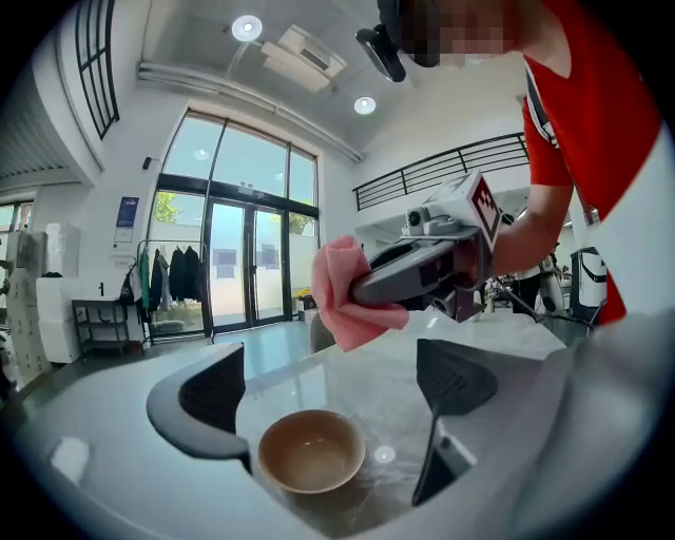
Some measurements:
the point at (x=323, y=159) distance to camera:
407.9 cm.
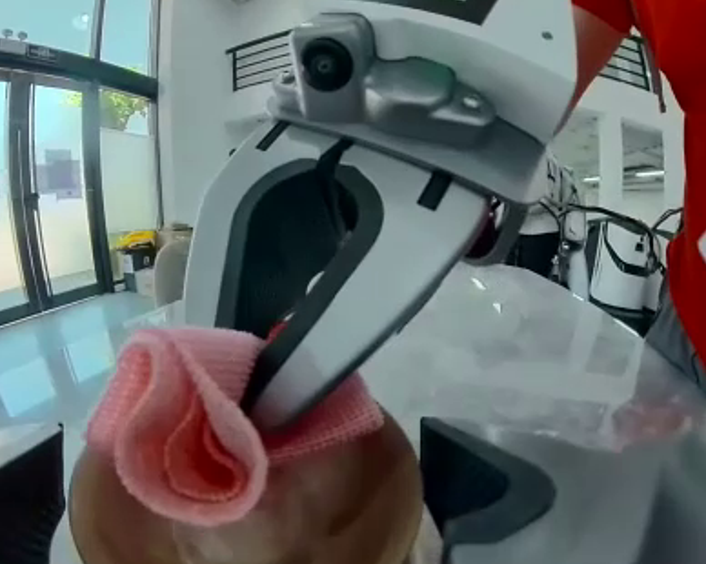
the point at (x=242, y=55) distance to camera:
358.5 cm.
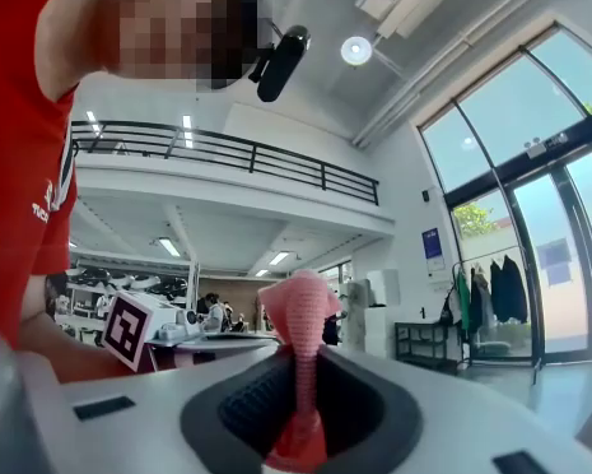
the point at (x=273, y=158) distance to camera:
314.5 cm.
